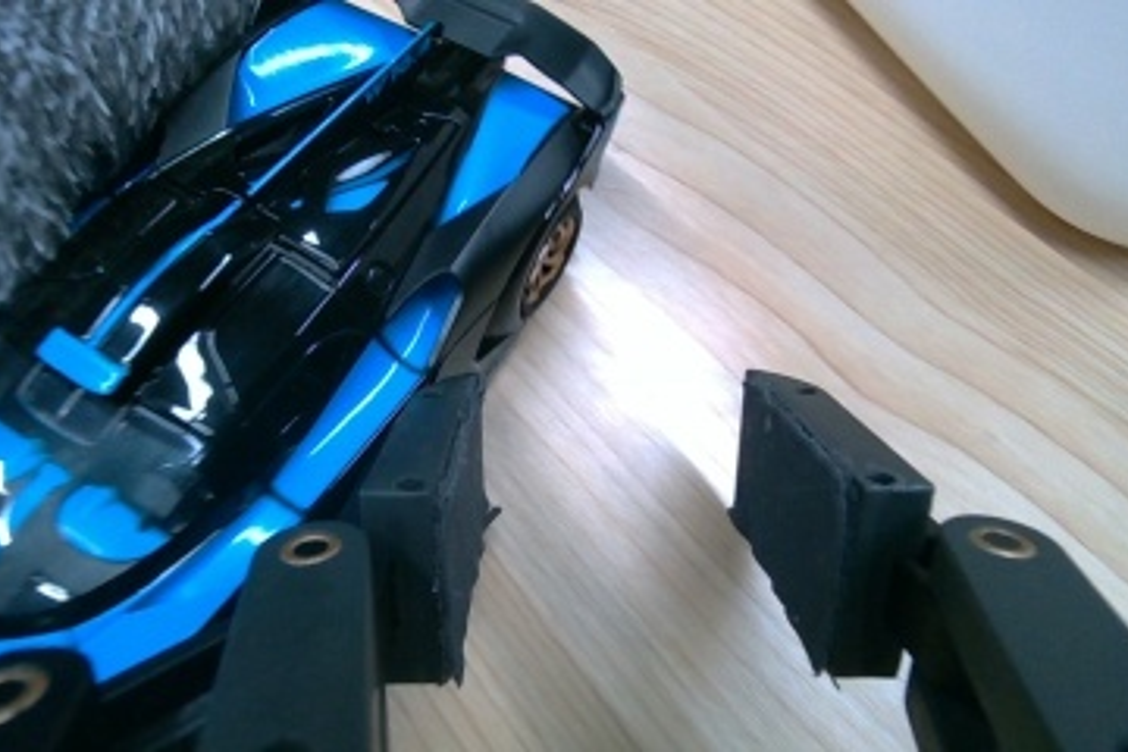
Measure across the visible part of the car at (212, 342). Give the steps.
True size ~ 4.5 cm
Endpoints: (89, 214), (343, 479)
Size in pixels = sqrt((343 - 89)**2 + (479 - 214)**2) = 367 px
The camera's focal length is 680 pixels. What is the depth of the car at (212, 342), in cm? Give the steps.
Depth = focal length * true size / size in pixels = 680 * 4.5 / 367 = 8.3 cm
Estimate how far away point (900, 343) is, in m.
0.131
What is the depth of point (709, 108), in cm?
15.7
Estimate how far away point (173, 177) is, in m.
0.085
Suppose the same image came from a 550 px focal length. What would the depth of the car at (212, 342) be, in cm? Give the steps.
Depth = focal length * true size / size in pixels = 550 * 4.5 / 367 = 6.7 cm
